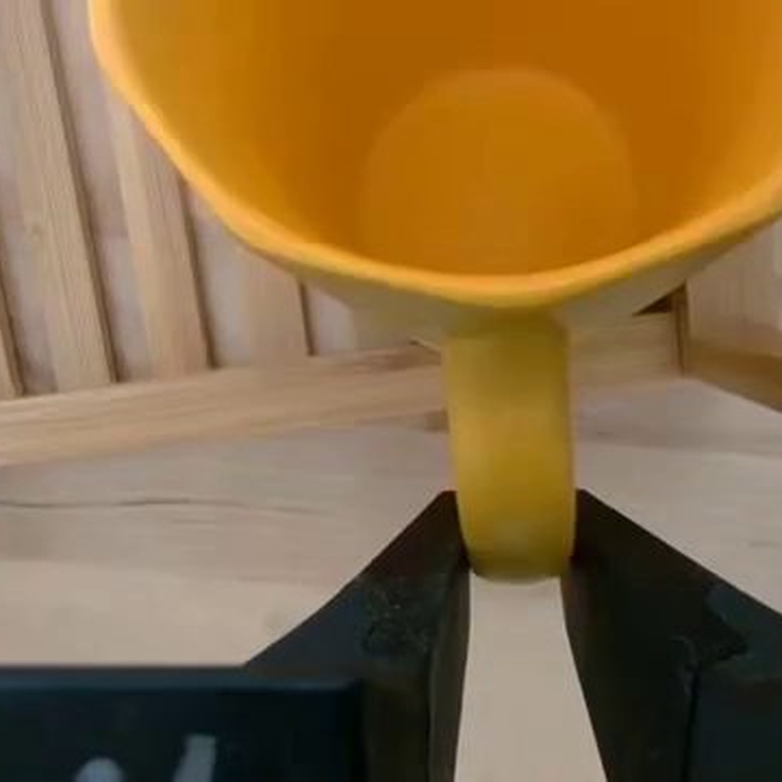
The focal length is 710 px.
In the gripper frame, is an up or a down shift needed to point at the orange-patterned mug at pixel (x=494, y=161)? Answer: Up.
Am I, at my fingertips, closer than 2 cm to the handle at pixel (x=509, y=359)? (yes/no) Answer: No.
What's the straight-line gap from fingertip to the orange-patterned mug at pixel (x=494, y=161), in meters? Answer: About 0.079 m.
